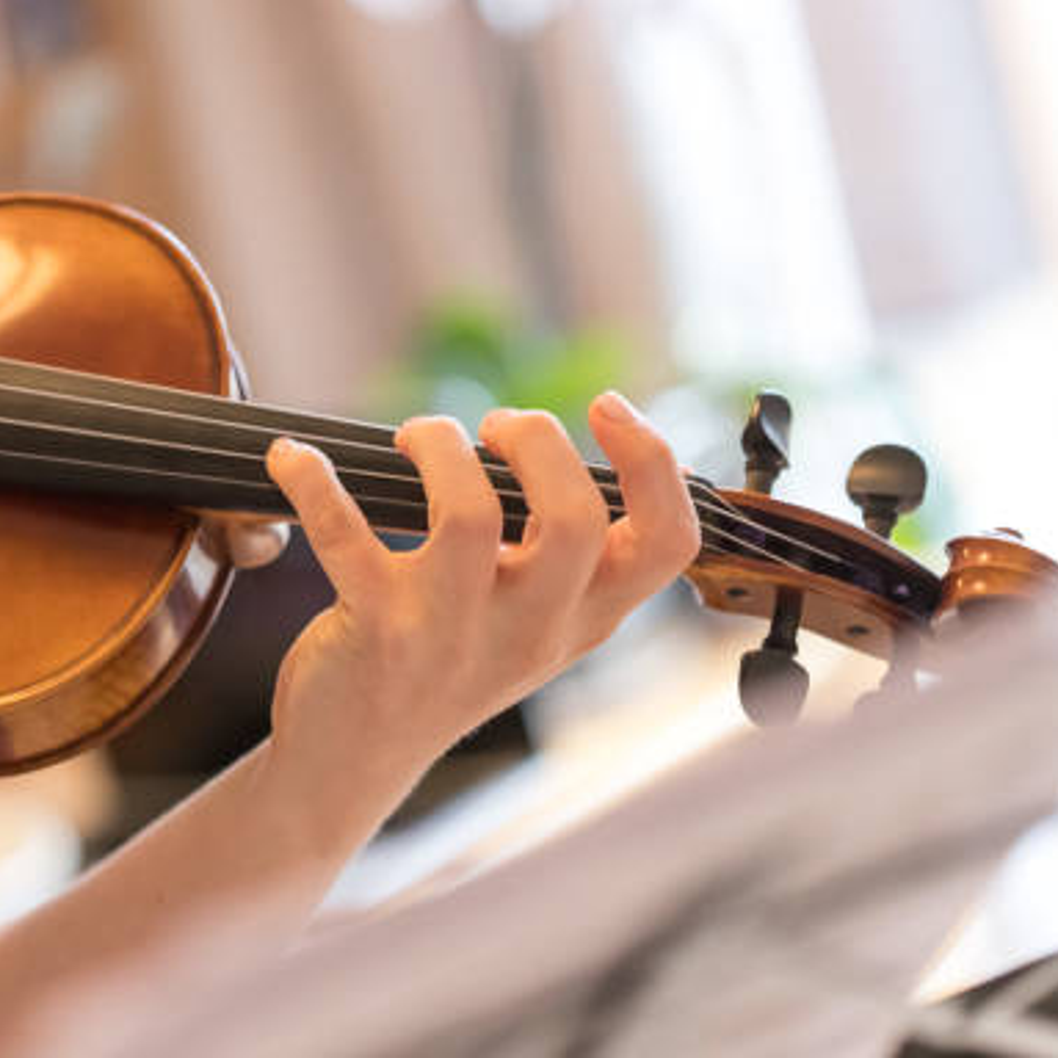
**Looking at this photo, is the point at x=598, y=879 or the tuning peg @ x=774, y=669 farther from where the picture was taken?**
The tuning peg @ x=774, y=669

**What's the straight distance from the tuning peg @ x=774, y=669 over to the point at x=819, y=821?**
19.5cm

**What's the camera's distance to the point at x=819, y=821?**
44.7cm

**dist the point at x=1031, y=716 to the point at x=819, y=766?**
4.5cm

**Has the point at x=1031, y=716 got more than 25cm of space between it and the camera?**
Yes

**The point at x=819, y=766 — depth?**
43.4cm

